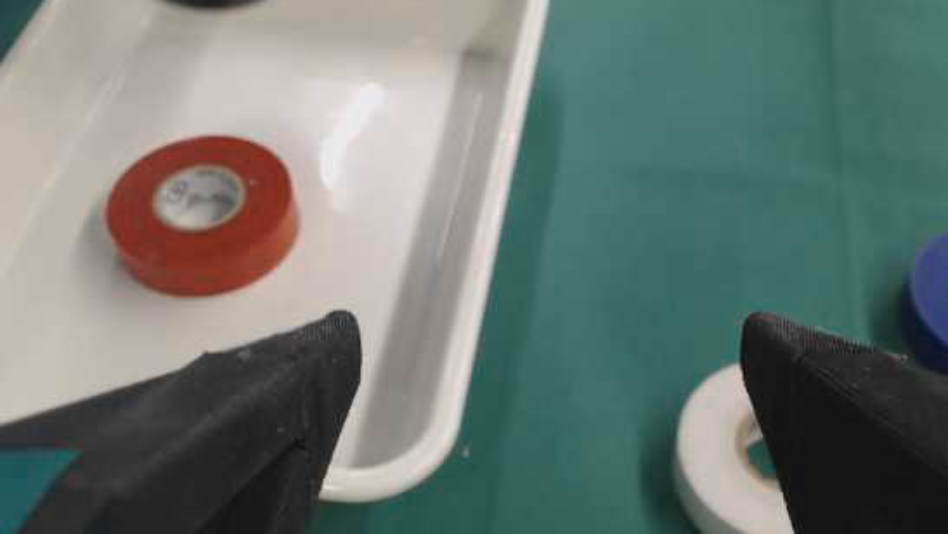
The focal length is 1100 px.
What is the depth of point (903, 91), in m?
0.529
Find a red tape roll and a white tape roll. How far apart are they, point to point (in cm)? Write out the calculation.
Red tape roll: at (201, 212), depth ≈ 44.2 cm
White tape roll: at (737, 507), depth ≈ 36.3 cm
Gap across the image ≈ 22.5 cm
Depth gap = 44.2 - 36.3 = 7.9 cm
Total distance = √(gap across the image² + depth gap²) = √(22.5² + 7.9²) = 23.8 cm
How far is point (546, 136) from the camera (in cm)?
50.0
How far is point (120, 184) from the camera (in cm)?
44.4
